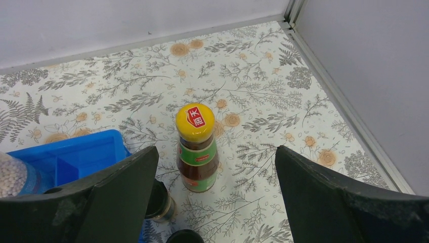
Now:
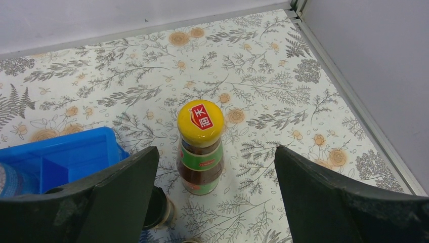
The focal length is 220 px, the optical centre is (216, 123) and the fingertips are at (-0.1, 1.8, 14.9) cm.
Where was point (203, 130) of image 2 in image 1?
[197, 128]
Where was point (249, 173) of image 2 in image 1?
[244, 173]
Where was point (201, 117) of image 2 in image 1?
[195, 117]
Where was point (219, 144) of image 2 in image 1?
[212, 141]
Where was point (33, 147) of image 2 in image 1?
[47, 148]
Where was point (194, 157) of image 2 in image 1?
[190, 153]
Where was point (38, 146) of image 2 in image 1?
[52, 147]
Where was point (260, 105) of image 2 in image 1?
[255, 110]
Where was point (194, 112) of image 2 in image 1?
[189, 113]
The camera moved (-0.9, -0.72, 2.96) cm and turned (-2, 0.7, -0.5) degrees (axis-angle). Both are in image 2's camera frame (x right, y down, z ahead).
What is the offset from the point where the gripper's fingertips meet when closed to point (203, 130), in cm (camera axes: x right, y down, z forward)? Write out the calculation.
Same point in image 1: (197, 128)
Lens distortion: small, but there's too little parallax to triangulate reliably
Depth ≈ 14.8 cm
Right of the camera = (x − centre x) × depth / focal length = (203 − 216) × 14.8 / 220 = -0.9 cm
Down from the camera = (y − centre y) × depth / focal length = (130 − 123) × 14.8 / 220 = 0.5 cm
From the fingertips = (right, down, depth) − fingertips = (-0.9, 0.5, 14.8) − (-0.1, 1.8, 14.9) = (-0.8, -1.3, -0.1) cm
Between the fingers? maybe
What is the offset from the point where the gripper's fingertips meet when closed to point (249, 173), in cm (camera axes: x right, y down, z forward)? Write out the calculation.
Same point in image 1: (244, 173)
Lens distortion: small
With the camera's turn undone = (244, 173) rotated by (2, -0.7, 0.5) degrees = (241, 165)
Disparity in x = 241 − 249 = -8 px, too small to triangulate
Depth ≈ 33.1 cm
Right of the camera = (x − centre x) × depth / focal length = (249 − 216) × 33.1 / 220 = 5.0 cm
Down from the camera = (y − centre y) × depth / focal length = (173 − 123) × 33.1 / 220 = 7.5 cm
From the fingertips = (right, down, depth) − fingertips = (5.0, 7.5, 33.1) − (-0.1, 1.8, 14.9) = (5.1, 5.7, 18.2) cm
Between the fingers? no
